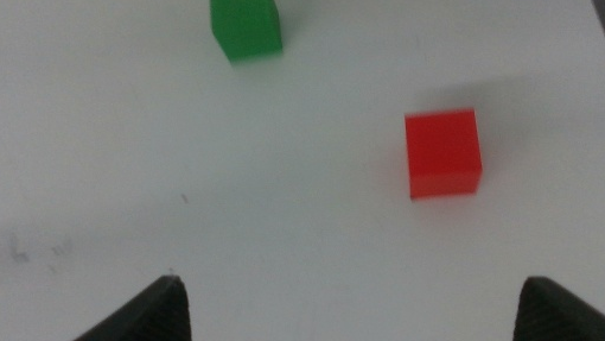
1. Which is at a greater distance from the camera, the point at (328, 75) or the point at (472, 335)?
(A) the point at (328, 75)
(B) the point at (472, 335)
A
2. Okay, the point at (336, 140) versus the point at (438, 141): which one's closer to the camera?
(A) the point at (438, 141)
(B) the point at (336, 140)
A
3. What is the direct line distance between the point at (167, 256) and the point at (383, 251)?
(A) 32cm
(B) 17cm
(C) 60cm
B
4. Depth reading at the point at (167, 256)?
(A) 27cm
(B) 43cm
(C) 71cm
B
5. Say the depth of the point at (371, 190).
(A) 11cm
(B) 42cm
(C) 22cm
B
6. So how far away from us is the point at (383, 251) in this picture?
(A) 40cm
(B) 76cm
A
